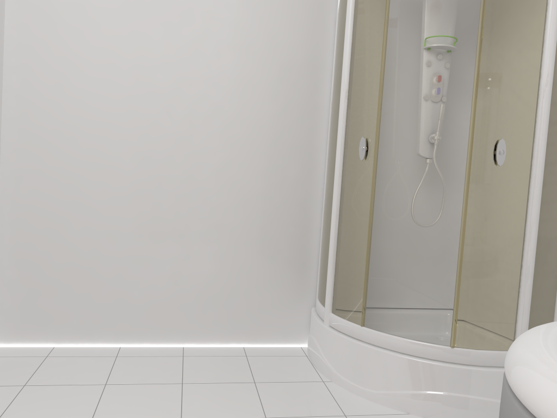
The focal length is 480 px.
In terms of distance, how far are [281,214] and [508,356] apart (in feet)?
5.85

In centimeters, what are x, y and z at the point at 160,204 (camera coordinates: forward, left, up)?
(259, 63, 2)

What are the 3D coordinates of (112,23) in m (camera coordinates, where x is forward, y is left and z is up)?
(2.48, 0.85, 0.96)

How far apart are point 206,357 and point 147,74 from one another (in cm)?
151

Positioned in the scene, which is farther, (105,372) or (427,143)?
(427,143)

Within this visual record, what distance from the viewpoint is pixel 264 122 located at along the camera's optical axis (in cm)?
266

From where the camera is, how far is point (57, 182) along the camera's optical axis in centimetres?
249

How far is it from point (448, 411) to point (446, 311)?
975mm

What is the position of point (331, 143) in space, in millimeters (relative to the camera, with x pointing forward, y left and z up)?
(2563, -282, 348)

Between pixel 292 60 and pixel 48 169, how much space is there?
1412mm

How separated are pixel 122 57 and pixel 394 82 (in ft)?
4.91

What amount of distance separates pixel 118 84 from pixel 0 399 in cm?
155

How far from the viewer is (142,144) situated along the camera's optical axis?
2.55 meters

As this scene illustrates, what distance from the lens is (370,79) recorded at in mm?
2203

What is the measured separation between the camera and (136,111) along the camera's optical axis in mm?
2532

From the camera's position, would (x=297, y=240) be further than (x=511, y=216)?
Yes

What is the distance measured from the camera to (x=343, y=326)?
2307 mm

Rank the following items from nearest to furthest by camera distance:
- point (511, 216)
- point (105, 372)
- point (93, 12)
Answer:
point (511, 216) < point (105, 372) < point (93, 12)

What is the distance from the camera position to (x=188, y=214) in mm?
2621

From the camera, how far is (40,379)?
84.3 inches

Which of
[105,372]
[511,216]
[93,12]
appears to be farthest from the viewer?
[93,12]

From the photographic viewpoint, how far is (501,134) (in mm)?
1942

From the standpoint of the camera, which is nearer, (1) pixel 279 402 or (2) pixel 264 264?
(1) pixel 279 402
